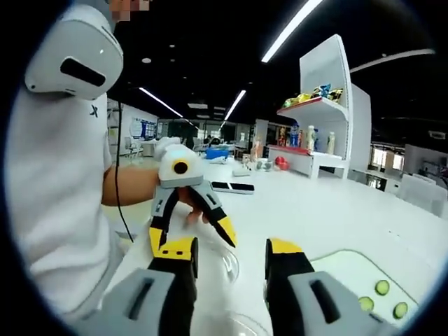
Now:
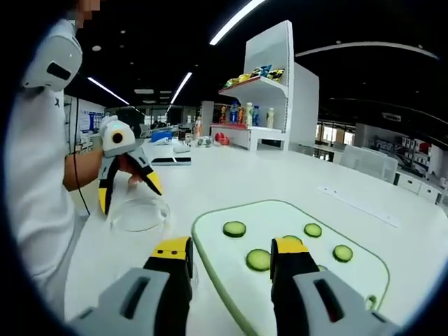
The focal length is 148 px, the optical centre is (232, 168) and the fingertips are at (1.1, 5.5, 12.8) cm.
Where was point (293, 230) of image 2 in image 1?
[366, 288]
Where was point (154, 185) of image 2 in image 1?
[226, 233]
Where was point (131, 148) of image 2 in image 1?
[197, 181]
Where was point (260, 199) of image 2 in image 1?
[334, 248]
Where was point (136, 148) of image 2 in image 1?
[202, 182]
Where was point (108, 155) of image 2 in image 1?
[166, 186]
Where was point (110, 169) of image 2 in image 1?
[168, 203]
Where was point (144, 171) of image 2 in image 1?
[214, 215]
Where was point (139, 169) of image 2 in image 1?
[206, 209]
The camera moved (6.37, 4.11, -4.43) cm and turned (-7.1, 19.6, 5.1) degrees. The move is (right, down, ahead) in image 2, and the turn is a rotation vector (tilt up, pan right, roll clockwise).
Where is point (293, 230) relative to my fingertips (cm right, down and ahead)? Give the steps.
Same point in image 1: (366, 288)
Lens distortion: too large to triangulate
Estimated depth ≈ 20.3 cm
Right of the camera ≈ 9.6 cm
Down from the camera ≈ 9.8 cm
From the fingertips = (right, down, depth) - fingertips = (9.6, 9.8, 20.3) - (1.1, 5.5, 12.8) = (8.5, 4.3, 7.5) cm
Between the fingers? no
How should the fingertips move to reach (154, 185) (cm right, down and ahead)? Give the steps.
Same point in image 1: (226, 233)
Lens distortion: too large to triangulate
Estimated depth ≈ 21.6 cm
Right of the camera ≈ -12.8 cm
Down from the camera ≈ 2.7 cm
From the fingertips = (right, down, depth) - fingertips = (-12.8, 2.7, 21.6) - (1.1, 5.5, 12.8) = (-13.9, -2.8, 8.8) cm
Between the fingers? no
